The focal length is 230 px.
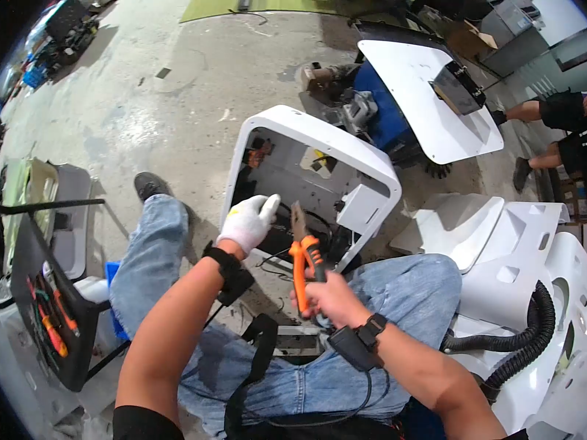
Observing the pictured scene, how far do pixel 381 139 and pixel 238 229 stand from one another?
1.555ft

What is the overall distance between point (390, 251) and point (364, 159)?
48.8 cm

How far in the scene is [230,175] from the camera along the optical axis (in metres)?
0.495

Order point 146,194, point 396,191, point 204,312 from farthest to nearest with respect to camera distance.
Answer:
1. point 146,194
2. point 396,191
3. point 204,312

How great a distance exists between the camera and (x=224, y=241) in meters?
0.334

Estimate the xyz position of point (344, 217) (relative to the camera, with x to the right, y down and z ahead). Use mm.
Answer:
(119, -6, 523)

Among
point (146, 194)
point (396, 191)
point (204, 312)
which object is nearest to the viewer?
point (204, 312)

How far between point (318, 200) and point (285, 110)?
0.938 ft

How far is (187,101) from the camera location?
0.747 meters

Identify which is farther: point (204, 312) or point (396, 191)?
point (396, 191)

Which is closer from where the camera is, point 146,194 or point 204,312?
point 204,312

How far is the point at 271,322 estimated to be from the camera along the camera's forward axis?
1.444ft

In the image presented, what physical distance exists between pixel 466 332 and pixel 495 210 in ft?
1.273

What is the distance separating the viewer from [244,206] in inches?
14.22

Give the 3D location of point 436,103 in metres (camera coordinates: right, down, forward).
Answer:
(0.315, -0.272, 0.388)

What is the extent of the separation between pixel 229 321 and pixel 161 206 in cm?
44.4

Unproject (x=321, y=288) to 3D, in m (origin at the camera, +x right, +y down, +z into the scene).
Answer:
(0.039, 0.099, 0.313)

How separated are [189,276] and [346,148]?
1.199ft

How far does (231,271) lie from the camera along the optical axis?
31.8cm

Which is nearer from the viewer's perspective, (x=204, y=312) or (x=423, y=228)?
(x=204, y=312)

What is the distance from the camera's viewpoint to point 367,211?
49.4 centimetres

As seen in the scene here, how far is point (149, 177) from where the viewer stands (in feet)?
2.136

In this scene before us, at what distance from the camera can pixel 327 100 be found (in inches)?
24.51
